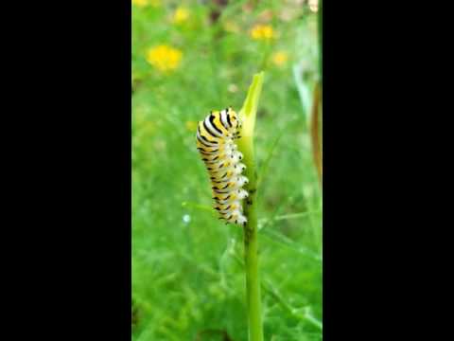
The caterpillar body segment — depth? Round it. Spell it out.
thirty-two centimetres

